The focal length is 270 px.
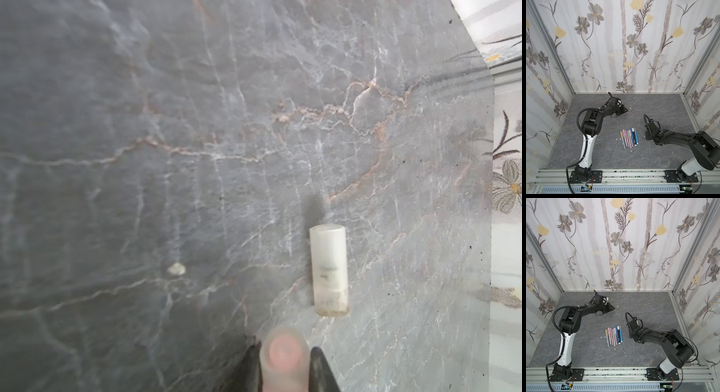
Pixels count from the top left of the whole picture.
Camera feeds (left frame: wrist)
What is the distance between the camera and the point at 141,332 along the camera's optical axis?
7.2cm

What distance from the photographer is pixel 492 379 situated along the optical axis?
1.749 feet

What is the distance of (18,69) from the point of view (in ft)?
0.191

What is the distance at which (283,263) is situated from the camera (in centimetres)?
10.7

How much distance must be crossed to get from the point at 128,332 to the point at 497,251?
0.702 meters

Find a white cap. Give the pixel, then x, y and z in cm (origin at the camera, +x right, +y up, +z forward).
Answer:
(328,269), at (2.9, -2.9, 11.0)

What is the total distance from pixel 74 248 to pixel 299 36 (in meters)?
0.106

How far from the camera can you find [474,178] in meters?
0.349

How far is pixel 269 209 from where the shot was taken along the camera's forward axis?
0.102 m

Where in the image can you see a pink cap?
[283, 379]

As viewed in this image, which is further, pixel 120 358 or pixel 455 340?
pixel 455 340

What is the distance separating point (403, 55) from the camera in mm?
185

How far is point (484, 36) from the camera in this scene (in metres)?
0.405

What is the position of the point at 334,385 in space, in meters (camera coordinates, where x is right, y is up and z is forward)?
(0.020, -0.047, 0.069)

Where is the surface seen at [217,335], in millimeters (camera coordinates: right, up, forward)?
(-14, -42, 87)

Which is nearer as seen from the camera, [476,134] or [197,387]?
[197,387]

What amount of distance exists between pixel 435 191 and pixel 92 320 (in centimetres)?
26.7

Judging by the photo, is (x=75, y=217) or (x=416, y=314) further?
(x=416, y=314)

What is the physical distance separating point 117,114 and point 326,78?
9.3 centimetres
